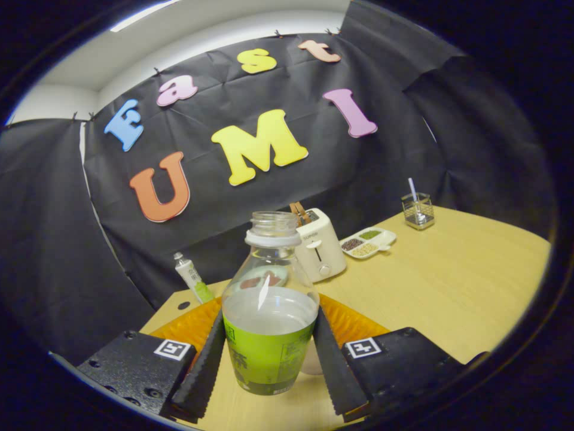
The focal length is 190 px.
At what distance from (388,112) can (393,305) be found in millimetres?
943

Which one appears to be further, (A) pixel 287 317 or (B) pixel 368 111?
(B) pixel 368 111

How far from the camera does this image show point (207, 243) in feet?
2.424

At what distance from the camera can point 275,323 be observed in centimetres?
8.9

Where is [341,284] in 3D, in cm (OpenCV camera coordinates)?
(13.8, 19.6, 44.0)

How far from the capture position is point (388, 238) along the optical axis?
549 millimetres

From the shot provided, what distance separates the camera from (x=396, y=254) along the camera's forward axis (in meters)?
0.466

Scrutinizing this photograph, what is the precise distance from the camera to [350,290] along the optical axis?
40.0 cm

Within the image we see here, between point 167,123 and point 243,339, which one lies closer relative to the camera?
point 243,339

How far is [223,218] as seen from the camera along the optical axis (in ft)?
2.423

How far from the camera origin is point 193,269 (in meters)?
0.523

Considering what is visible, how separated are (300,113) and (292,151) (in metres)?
0.213

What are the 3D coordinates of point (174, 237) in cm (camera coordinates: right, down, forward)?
(-47.8, 10.6, 72.2)

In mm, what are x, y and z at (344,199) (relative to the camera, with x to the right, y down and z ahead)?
(234, -77, 762)

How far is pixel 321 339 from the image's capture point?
87 mm

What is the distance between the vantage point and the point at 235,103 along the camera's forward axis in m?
0.704

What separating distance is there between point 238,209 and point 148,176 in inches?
18.70

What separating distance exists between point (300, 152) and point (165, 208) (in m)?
0.630

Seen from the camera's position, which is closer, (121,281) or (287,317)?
(287,317)

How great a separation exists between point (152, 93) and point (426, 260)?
144.3 centimetres

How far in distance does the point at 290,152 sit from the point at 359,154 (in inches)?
11.62
